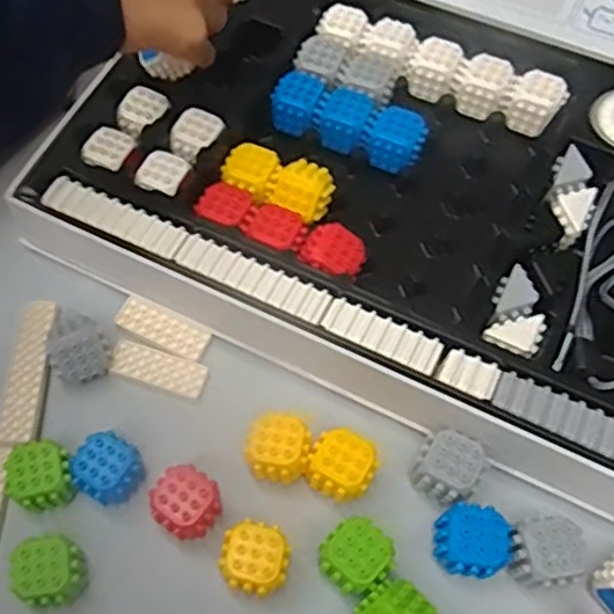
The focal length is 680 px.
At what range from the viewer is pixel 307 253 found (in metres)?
0.44

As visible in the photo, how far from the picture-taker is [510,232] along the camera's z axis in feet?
1.48

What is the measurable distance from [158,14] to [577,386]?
1.021ft

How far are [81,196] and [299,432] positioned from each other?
20.8cm

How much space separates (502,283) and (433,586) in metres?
0.18

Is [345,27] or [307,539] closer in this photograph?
[307,539]

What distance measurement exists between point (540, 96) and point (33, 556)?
44.7 centimetres

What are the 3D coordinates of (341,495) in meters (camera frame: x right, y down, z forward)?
(0.019, 0.107, 0.382)

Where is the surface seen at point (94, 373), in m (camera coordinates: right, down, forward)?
(-0.133, 0.042, 0.413)

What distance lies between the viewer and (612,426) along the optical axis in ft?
1.28

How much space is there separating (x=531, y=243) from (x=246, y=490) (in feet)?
0.76

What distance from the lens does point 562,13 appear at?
60.7 centimetres

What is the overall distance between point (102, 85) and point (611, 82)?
0.35m

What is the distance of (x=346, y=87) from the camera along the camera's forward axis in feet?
1.69

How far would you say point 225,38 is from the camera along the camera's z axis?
1.711 ft

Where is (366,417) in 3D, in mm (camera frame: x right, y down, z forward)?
(36, 69, 422)

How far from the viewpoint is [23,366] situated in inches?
16.45

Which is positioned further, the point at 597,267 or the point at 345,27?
the point at 345,27

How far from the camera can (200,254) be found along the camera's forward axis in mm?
423

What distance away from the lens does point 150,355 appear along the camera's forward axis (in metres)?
0.43

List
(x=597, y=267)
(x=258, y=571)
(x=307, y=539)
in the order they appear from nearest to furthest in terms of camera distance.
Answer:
1. (x=258, y=571)
2. (x=307, y=539)
3. (x=597, y=267)

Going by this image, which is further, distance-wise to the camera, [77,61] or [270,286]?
[270,286]

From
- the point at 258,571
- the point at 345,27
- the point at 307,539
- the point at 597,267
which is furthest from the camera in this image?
the point at 345,27
